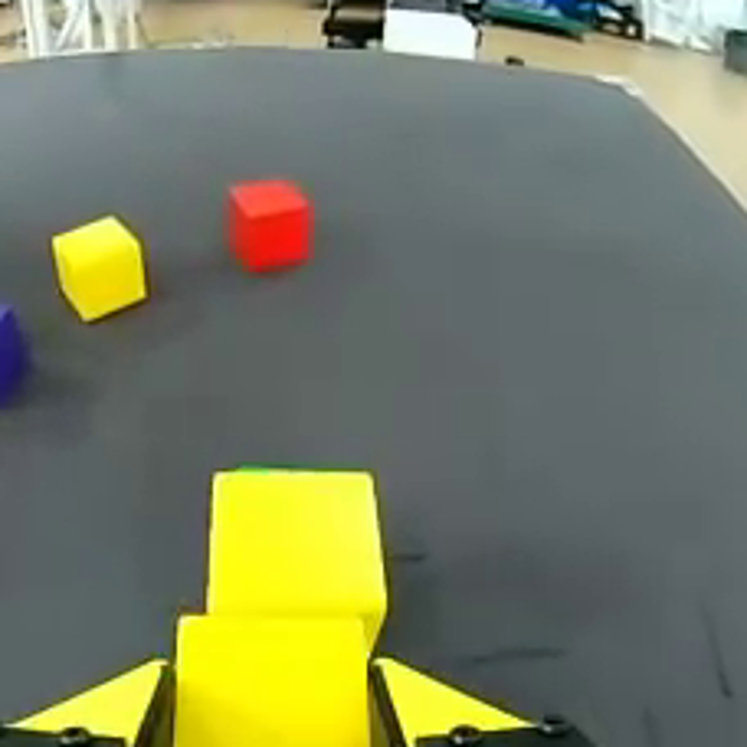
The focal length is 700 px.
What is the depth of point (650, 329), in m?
0.305
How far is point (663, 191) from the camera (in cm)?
40.7
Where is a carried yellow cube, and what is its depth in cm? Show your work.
Pixel: (293, 532)
Endpoints: (212, 553), (382, 559)
Size in pixels = sqrt((382 - 212)^2 + (559 - 553)^2) = 170 px
Actual size ≈ 3.0 cm
Depth = focal length * actual size / size in pixels = 700 * 3.0 / 170 = 12.4 cm
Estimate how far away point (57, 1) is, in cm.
306.7
